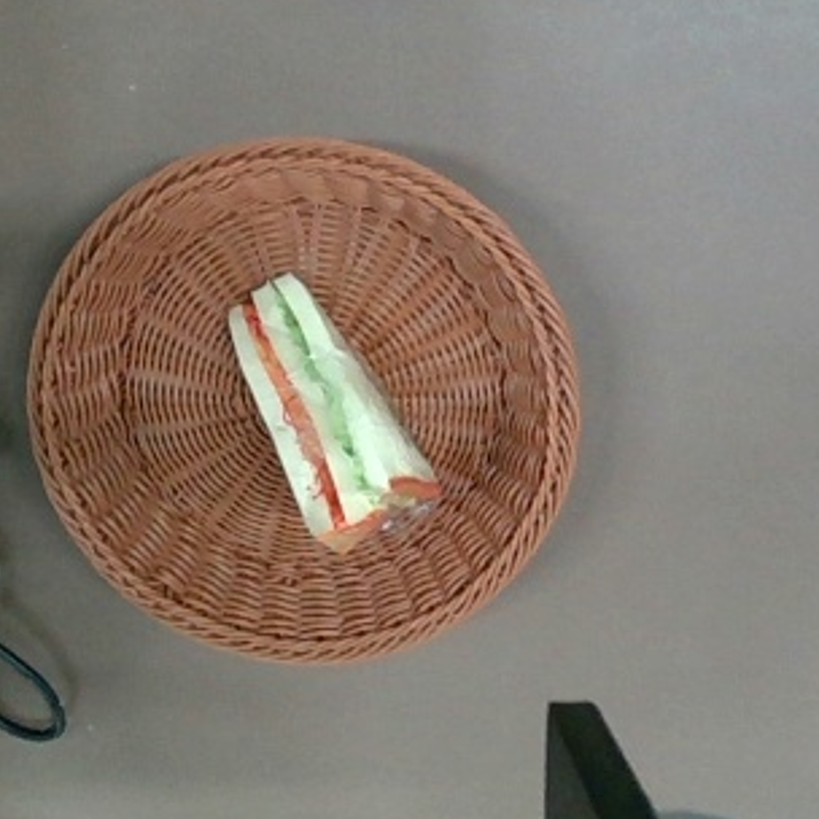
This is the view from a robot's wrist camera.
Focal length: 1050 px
<question>A tally swapped the sizes of the two items. Which item, the basket seen at <119, 470> or the sandwich seen at <324, 413>, did it record as the small one?</question>
<answer>the basket</answer>
<question>Which thirds line could the basket seen at <119, 470> reach without crossing the centre of the frame: left or right?</question>
<answer>left</answer>
<question>If a crop mistakenly cut the part of the basket seen at <119, 470> out of the photo, which half was kept, right or left?</question>
<answer>right</answer>
